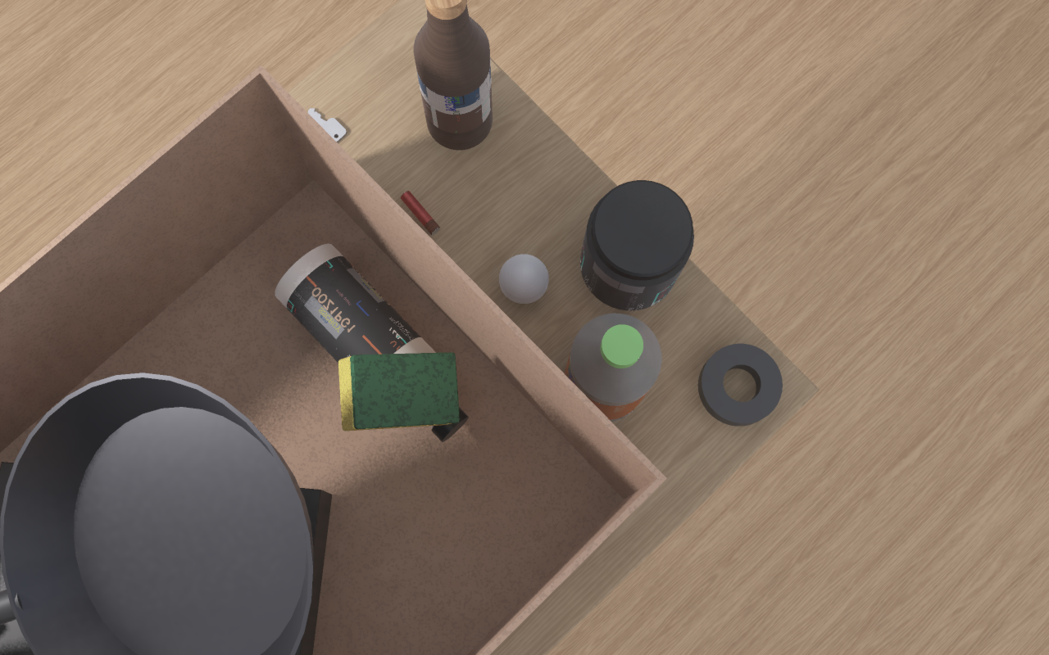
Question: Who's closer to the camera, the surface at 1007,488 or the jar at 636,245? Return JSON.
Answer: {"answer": "jar at 636,245"}

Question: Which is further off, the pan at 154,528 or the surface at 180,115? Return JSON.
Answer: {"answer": "surface at 180,115"}

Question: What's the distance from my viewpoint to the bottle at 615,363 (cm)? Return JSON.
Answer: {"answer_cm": 79.8}

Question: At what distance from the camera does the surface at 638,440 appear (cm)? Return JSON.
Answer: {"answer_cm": 94.8}

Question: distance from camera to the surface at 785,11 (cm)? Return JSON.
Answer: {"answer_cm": 202.6}

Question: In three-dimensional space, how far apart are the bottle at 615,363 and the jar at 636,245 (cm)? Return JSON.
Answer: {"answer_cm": 11.9}

